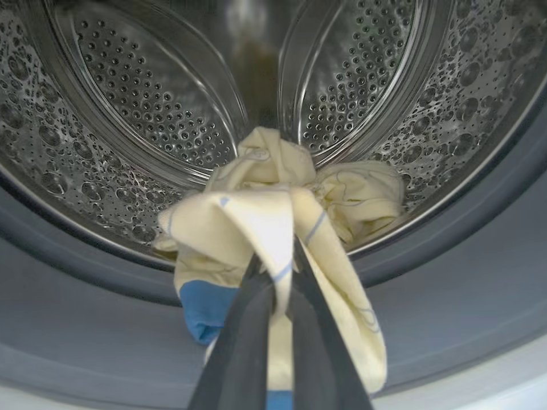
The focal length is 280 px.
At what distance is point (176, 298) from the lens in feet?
0.564

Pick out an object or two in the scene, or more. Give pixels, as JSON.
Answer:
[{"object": "clothes", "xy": [267, 228]}, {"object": "steel drum", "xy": [170, 102]}]

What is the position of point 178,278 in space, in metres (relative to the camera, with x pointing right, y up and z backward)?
(-0.057, -0.044, -0.170)

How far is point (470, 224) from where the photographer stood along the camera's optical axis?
0.163 metres

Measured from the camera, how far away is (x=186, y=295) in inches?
6.39

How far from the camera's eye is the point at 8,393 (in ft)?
0.337

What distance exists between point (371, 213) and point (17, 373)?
0.724 feet

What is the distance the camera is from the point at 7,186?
0.138 meters

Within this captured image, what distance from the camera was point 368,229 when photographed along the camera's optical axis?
0.225m

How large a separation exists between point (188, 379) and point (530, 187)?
0.655ft

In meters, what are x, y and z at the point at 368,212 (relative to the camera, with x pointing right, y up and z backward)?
(0.077, -0.006, -0.227)

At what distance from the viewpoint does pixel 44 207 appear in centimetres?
15.4

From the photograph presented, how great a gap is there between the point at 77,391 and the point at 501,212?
0.724 feet

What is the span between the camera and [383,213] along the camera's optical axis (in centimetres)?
22.1
